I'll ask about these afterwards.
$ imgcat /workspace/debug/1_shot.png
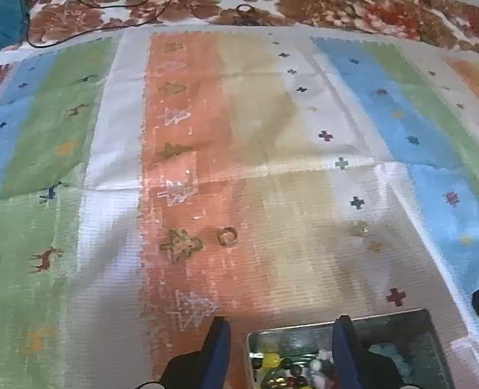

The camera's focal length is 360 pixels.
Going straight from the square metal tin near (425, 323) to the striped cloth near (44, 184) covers 405 millimetres.
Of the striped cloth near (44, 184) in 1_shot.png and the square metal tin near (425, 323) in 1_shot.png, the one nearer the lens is the square metal tin.
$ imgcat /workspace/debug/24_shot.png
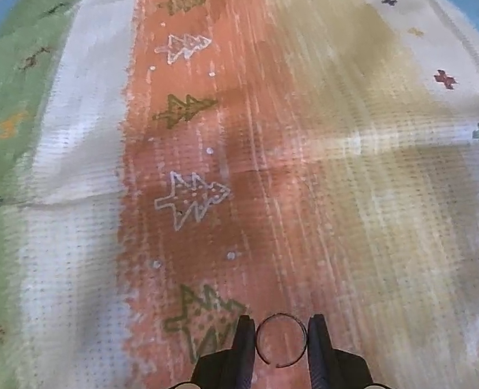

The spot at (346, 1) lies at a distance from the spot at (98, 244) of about 283 millimetres.
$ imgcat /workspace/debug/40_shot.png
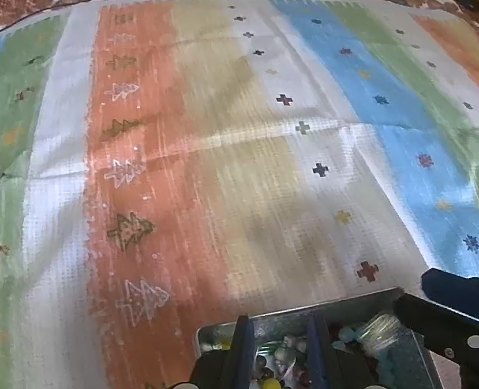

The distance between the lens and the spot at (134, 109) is 388 millimetres.
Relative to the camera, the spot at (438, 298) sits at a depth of 147 millimetres.
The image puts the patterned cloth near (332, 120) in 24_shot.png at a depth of 209 millimetres.
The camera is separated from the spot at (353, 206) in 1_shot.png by 370 millimetres.
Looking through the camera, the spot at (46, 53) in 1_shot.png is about 592 millimetres away.
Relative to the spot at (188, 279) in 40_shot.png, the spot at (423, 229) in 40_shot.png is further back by 44 millimetres.
